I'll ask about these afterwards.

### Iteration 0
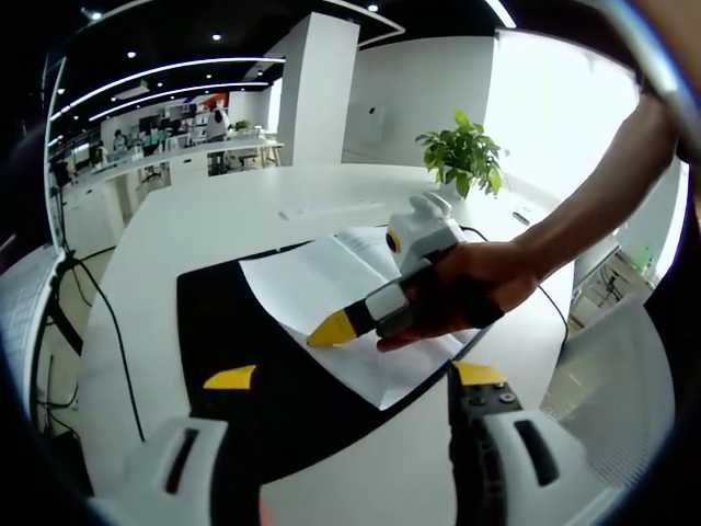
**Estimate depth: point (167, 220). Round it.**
0.5 meters or so.


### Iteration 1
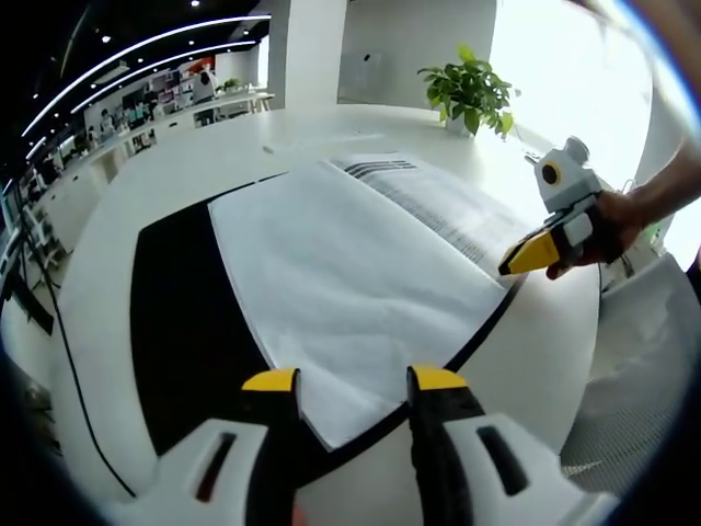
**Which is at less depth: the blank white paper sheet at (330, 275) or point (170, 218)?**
The blank white paper sheet at (330, 275) is closer.

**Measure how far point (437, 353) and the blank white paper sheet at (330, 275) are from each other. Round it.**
Best guess: 0.1 meters.

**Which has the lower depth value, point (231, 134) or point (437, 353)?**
Pretty sure it's point (437, 353).

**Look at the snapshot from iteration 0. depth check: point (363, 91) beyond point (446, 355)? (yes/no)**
Yes.

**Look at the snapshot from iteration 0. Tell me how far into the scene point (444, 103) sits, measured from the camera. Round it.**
Roughly 2.2 meters from the viewpoint.

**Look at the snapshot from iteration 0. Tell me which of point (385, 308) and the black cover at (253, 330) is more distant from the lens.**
Probably the black cover at (253, 330).

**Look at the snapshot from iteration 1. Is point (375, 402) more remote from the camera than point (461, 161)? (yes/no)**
No.

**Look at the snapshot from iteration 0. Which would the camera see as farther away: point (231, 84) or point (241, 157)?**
I'd go with point (231, 84).

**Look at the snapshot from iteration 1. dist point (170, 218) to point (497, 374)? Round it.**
Best guess: 0.4 meters.

